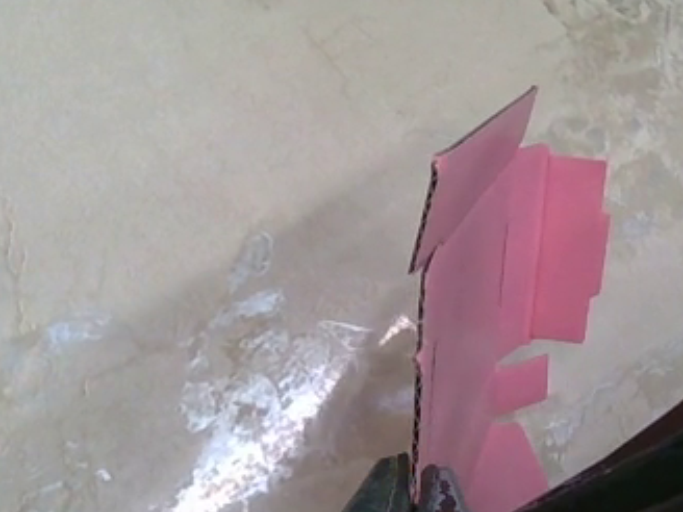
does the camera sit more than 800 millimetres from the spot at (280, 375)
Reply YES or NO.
NO.
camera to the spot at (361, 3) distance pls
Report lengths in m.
Approx. 0.433 metres.
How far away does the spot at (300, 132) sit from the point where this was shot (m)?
Approx. 0.390 metres.
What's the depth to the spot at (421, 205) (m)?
Approx. 0.387 metres.
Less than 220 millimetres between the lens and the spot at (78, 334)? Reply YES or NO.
NO.
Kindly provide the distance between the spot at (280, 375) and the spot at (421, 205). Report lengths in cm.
Approx. 10.9 centimetres.
